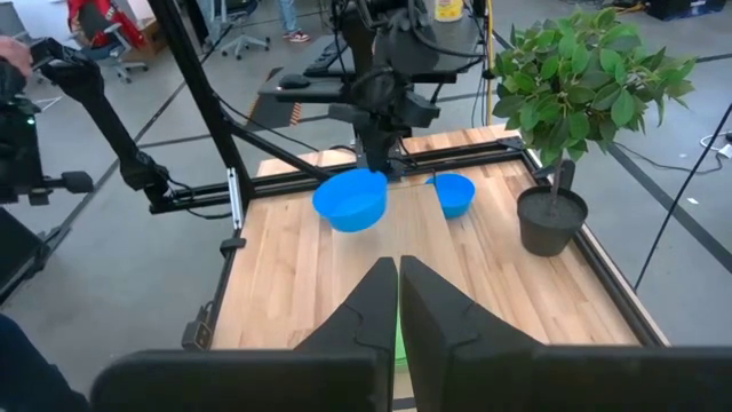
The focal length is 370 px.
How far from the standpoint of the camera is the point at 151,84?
4.179m

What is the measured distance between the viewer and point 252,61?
4.139 metres

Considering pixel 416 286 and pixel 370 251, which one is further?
pixel 370 251

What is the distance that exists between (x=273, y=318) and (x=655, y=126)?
8.811ft

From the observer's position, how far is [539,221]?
0.680 m

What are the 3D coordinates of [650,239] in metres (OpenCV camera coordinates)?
(1.338, 0.144, 1.710)

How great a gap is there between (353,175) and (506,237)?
0.363m

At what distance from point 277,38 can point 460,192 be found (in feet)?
14.828

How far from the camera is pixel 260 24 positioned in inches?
187.49

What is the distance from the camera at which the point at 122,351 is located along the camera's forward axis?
1.668 m

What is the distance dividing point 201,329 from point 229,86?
138.13 inches

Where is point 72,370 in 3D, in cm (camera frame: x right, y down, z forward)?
(-129.1, 71.9, 163.9)

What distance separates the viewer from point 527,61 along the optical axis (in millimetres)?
481

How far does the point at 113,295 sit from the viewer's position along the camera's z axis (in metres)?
1.932

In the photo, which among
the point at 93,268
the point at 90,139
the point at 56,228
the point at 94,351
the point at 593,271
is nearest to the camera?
the point at 593,271

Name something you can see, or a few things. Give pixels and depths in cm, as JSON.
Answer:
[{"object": "dark pot", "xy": [549, 220], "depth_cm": 67.7}]

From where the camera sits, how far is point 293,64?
1468mm

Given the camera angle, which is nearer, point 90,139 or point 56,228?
point 56,228
